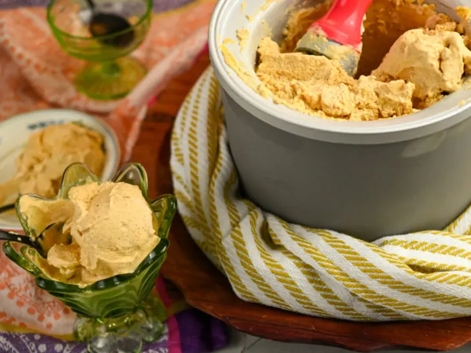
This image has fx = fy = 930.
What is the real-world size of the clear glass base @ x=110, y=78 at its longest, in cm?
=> At its longest, the clear glass base @ x=110, y=78 measures roughly 6.3 cm.
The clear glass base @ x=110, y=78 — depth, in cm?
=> In camera coordinates, the clear glass base @ x=110, y=78 has a depth of 80.4 cm.
